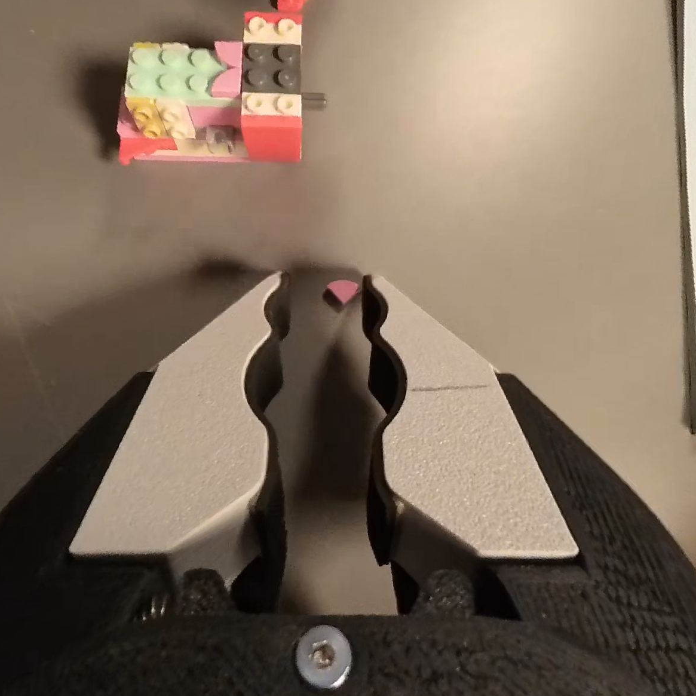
distance from camera to the point at (168, 540)?
A) 0.127 meters B) 0.066 meters C) 0.244 meters D) 0.034 meters
Answer: B) 0.066 meters
Please verify whether the lens is less than 0.03 meters from the point at (583, 561).
A) Yes B) No
Answer: B) No
How far off is the point at (422, 576) from whoever took this picture?
A) 0.076 meters B) 0.111 meters
Answer: A) 0.076 meters
So how far away from us is the point at (560, 181) in this picture?
A) 0.283 meters B) 0.169 meters
Answer: B) 0.169 meters
Estimate depth: the point at (639, 468).
A) 0.154 meters B) 0.325 meters
Answer: A) 0.154 meters
Please report the distance between the lens and the point at (603, 45).
A) 0.285 meters B) 0.455 meters C) 0.179 meters
Answer: C) 0.179 meters
For this image, determine the depth of the point at (304, 558).
A) 0.304 meters B) 0.648 meters C) 0.142 meters
Answer: C) 0.142 meters
